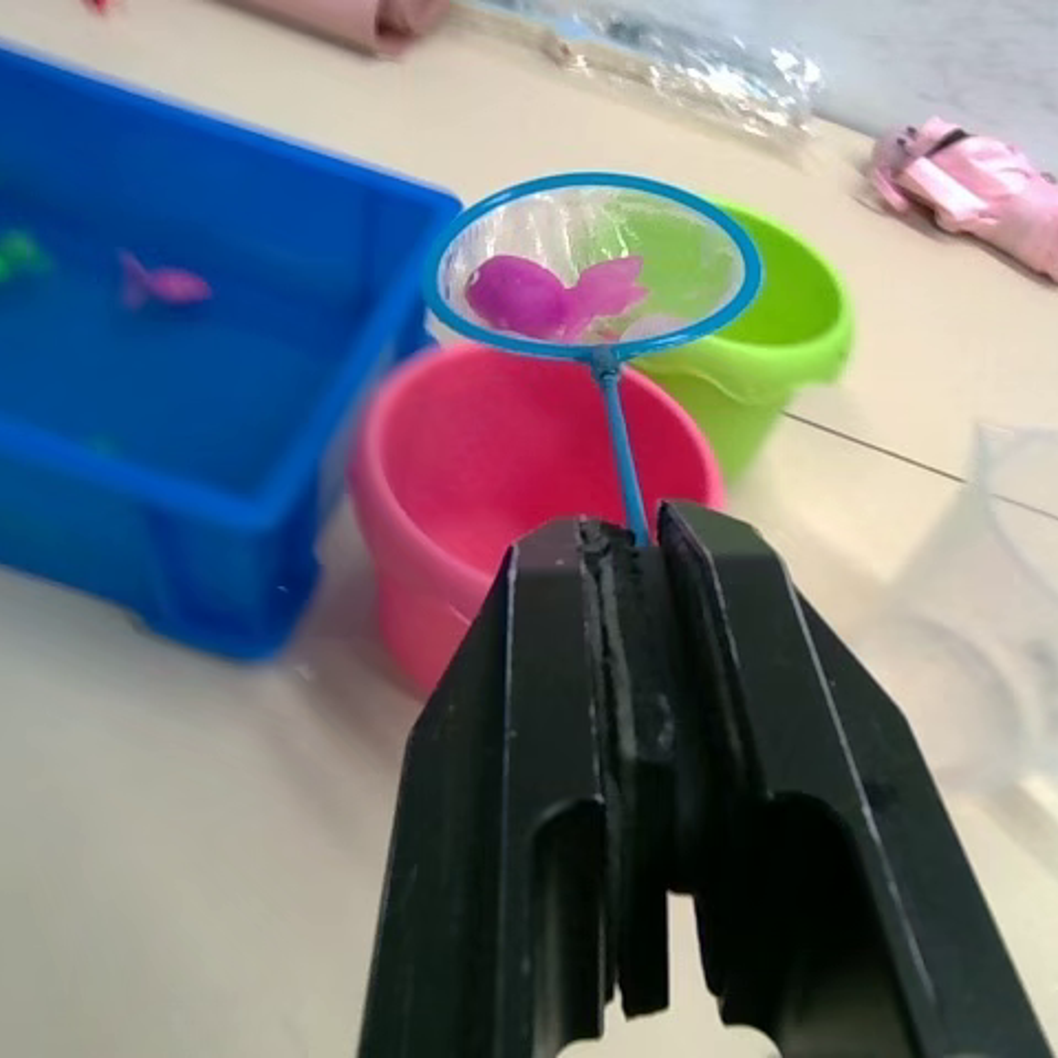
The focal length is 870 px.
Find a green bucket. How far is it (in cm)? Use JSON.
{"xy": [735, 380], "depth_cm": 32.6}
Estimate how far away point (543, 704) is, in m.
0.06
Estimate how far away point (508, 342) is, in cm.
18.8
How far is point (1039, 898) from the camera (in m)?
0.30
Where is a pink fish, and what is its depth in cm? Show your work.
Location: (166, 285)
Endpoints: (125, 280), (200, 276)
Size in pixels = sqrt((200 - 125)**2 + (280 - 276)**2) = 75 px
True size ~ 3.1 cm
Distance = focal length * true size / size in pixels = 870 * 3.1 / 75 = 36.0 cm
